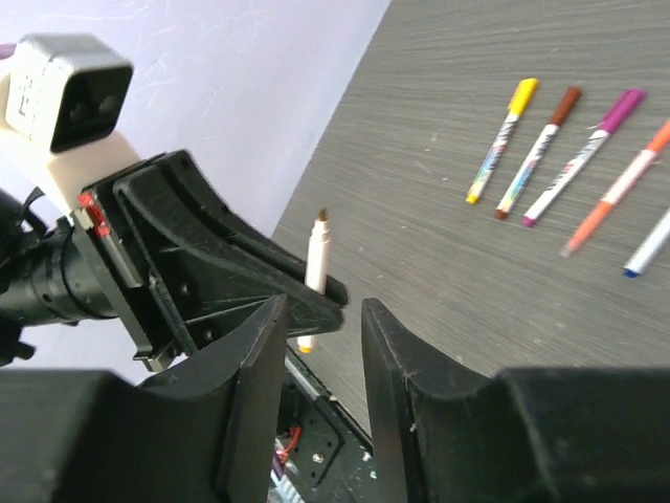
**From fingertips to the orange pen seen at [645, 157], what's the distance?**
0.320 m

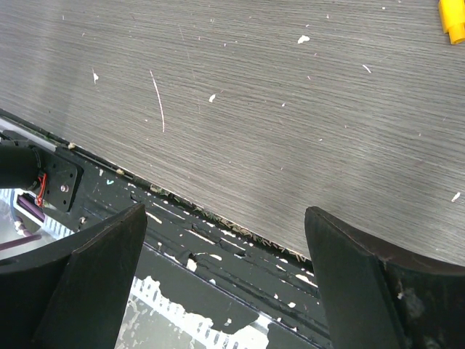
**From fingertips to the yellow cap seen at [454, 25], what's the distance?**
0.221 m

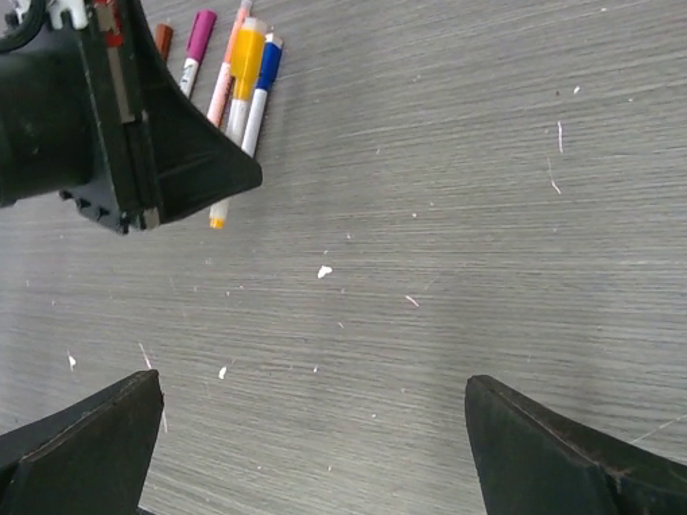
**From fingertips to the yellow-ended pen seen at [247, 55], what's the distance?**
0.314 m

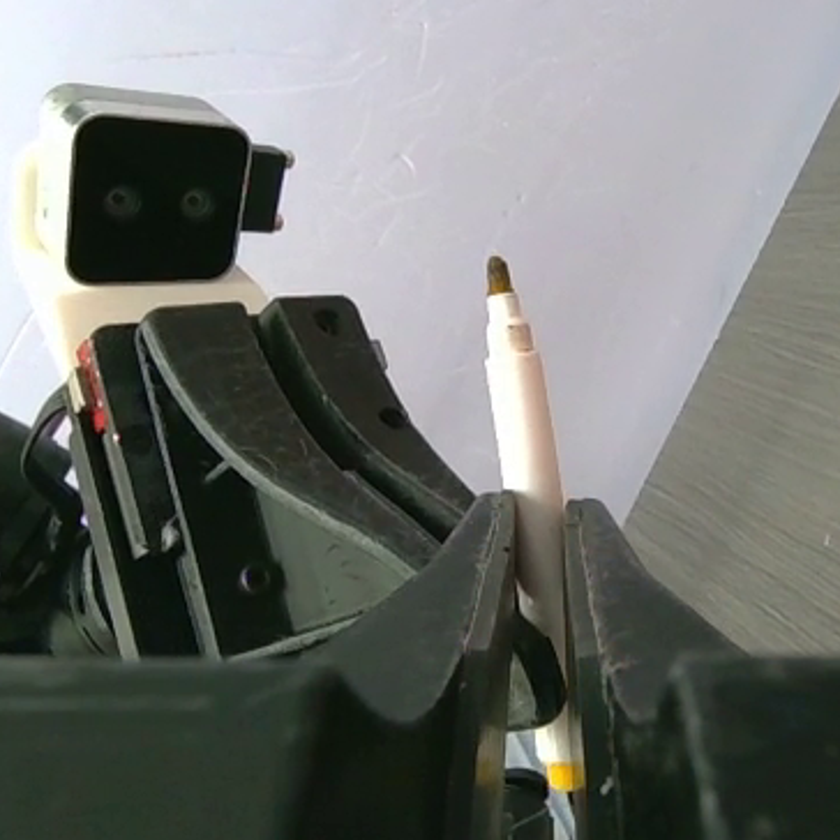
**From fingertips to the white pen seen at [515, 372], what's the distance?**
0.024 m

